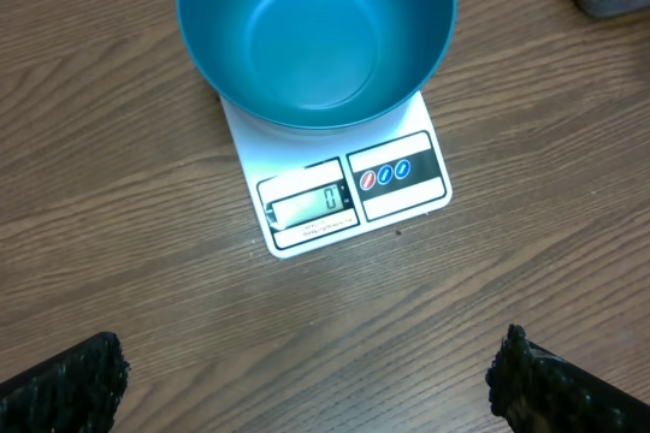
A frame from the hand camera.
Sideways and up-down adjustment to point the claw at the blue bowl at (317,61)?
A: 0.1 centimetres to the right and 4.8 centimetres down
B: 0.1 centimetres to the right and 4.8 centimetres up
=> B
The white scale at (343,181) sideways from the fingers: how far?
A: 2.1 centimetres to the right
B: 2.1 centimetres to the left
=> A
Tool tip moves 20 centimetres along its heading. Still short of the blue bowl at (317,61) afterwards?
A: No
B: Yes
=> B
